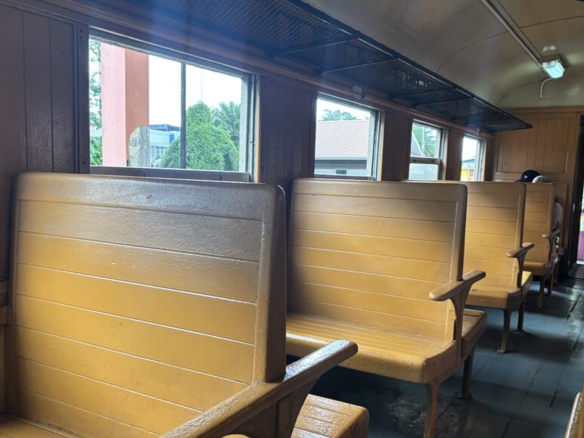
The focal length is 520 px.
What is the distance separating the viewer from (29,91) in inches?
78.0

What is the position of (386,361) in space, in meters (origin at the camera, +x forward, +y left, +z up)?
(2.47, -0.45, -0.68)

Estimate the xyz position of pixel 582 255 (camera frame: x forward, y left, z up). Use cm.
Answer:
(1015, -560, -71)

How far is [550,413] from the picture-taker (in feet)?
9.89

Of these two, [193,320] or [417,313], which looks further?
[417,313]

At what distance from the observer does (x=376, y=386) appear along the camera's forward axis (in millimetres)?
3321

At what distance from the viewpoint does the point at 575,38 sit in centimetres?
585

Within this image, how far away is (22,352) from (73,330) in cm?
31

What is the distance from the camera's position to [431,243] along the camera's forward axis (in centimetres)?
287

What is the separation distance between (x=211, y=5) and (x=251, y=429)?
1895mm

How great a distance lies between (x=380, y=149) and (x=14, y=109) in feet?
10.9

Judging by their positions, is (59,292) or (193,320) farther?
(59,292)

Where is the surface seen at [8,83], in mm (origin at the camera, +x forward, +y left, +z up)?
(1914, 1037, 494)

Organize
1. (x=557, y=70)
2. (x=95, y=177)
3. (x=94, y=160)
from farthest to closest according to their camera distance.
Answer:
(x=557, y=70)
(x=94, y=160)
(x=95, y=177)

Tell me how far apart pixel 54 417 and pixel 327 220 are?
1.91 metres

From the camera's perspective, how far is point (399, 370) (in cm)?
243

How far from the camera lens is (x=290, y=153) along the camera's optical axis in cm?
354

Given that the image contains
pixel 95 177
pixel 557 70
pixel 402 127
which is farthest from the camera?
pixel 557 70

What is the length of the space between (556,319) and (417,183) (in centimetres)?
312

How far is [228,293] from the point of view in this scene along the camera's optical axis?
144 cm

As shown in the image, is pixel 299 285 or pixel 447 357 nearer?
pixel 447 357

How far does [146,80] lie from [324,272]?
4.97 feet

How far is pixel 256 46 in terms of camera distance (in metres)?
3.04
